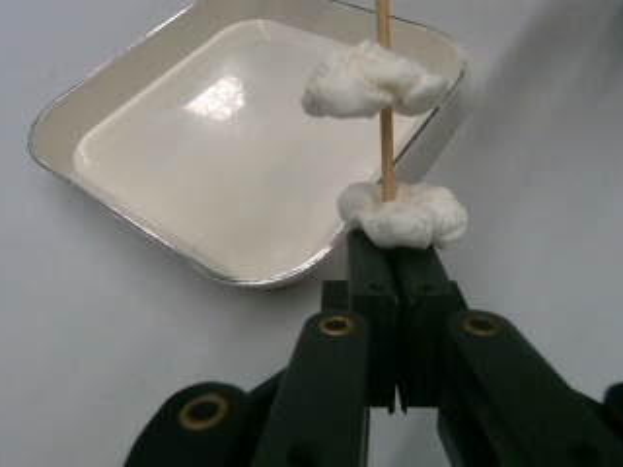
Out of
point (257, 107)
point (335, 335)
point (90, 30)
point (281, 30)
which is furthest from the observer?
point (90, 30)

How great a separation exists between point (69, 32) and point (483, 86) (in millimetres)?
244

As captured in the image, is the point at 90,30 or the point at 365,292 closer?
the point at 365,292

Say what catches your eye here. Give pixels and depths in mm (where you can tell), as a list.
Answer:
- thin wooden skewer (388, 154)
- white cotton wad (403, 213): 89 mm

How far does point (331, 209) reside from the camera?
0.161 metres

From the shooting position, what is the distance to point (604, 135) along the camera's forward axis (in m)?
0.166

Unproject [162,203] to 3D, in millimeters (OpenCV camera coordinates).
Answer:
(-60, -12, 174)

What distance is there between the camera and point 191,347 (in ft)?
0.459

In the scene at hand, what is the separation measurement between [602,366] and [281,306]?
0.329 ft

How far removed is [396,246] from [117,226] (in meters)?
0.125

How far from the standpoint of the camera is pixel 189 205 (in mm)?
172

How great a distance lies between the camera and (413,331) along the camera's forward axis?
0.074m

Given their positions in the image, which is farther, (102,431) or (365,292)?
(102,431)

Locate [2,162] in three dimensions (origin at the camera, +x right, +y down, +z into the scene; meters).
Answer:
(-0.142, -0.033, 0.203)

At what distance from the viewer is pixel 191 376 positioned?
13.5cm

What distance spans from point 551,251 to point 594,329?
0.095 feet

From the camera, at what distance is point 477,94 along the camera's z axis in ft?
0.620

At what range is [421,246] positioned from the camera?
0.091 meters
